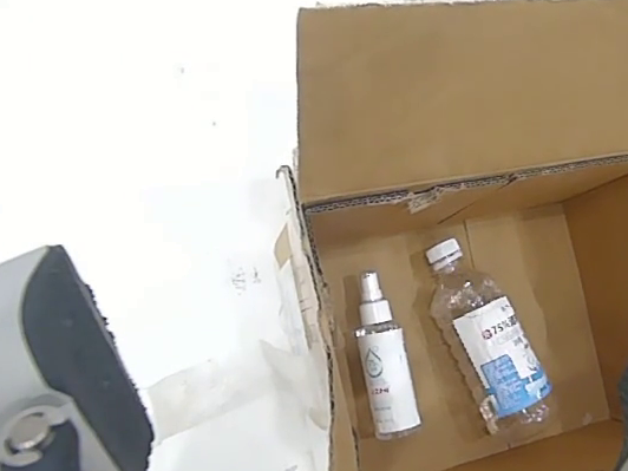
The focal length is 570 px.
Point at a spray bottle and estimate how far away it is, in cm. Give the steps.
Position in the image: (383, 371)
Opposite edges: (366, 272), (400, 435)
Apparent size = √((400 - 366)² + (435 - 272)²) = 167 px
Real size ≈ 13.8 cm
Distance from the camera = focal length × real size / apparent size = 570 × 13.8 / 167 = 47.1 cm
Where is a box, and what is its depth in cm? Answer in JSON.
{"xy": [509, 89], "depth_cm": 33.0}
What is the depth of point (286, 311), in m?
0.490
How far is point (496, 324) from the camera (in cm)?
47.6
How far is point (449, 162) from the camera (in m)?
0.359
